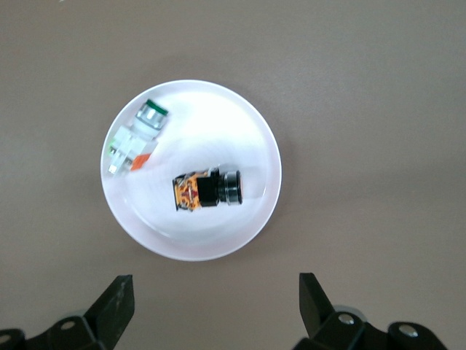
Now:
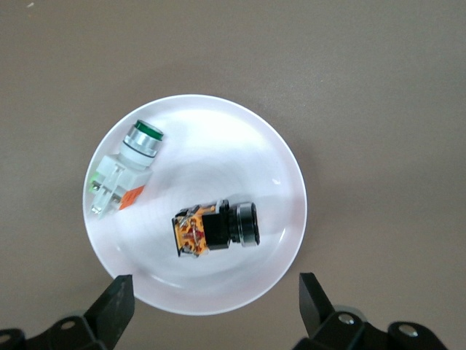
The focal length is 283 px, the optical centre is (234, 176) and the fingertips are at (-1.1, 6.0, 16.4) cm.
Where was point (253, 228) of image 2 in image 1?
[236, 190]
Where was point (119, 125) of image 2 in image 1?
[133, 102]
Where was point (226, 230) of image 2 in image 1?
[216, 191]
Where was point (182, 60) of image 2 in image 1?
[186, 51]
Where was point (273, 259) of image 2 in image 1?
[253, 219]
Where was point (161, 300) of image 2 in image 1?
[161, 248]
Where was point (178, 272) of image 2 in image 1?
[176, 226]
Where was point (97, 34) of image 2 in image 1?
[117, 25]
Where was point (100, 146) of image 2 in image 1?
[117, 118]
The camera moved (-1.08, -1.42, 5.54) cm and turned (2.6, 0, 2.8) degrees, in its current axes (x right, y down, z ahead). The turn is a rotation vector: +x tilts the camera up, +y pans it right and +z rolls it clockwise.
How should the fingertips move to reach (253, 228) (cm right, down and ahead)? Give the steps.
Match in image 1: (236, 190)
Lens distortion: small
With the camera's turn undone = (236, 190) rotated by (-2.6, 0, -2.8) degrees = (237, 203)
Disparity in y = 203 - 228 = -25 px
Pixels from centre = 203 - 176 = 27 px
Depth = (focal length * move down - pixels from centre * move ahead) / disparity = (283 * (-1.42) - 27 * 5.54) / (-25) = (-401.86 - 149.58) / (-25) = -551.44 / (-25) = 22.1 cm
Right of the camera = (x - centre x) * depth / focal length = (253 - 234) * 22.1 / 283 = 1.5 cm
Down from the camera = (y - centre y) * depth / focal length = (228 - 176) * 22.1 / 283 = 4.1 cm
Offset = (right, down, depth) - fingertips = (1.5, 4.1, 22.1) - (-1.1, 6.0, 16.4) = (2.6, -1.9, 5.7) cm
Would the fingertips close on that exact spot? no
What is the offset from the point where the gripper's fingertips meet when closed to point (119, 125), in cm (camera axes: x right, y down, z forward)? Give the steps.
Match in image 1: (133, 102)
Lens distortion: small
With the camera's turn undone = (133, 102) rotated by (-2.6, 0, -2.8) degrees = (131, 121)
Disparity in x = 131 - 119 = 12 px
Pixels from centre = 131 - 234 = -103 px
Depth = (focal length * move right - pixels from centre * move ahead) / disparity = (283 * (-1.08) - (-103) * 5.54) / 12 = (-305.64 - (-570.62)) / 12 = 264.98 / 12 = 22.1 cm
Right of the camera = (x - centre x) * depth / focal length = (119 - 234) * 22.1 / 283 = -9.0 cm
Down from the camera = (y - centre y) * depth / focal length = (125 - 176) * 22.1 / 283 = -4.0 cm
Offset = (right, down, depth) - fingertips = (-9.0, -4.0, 22.1) - (-1.1, 6.0, 16.4) = (-7.9, -10.0, 5.7) cm
Would the fingertips close on that exact spot? no
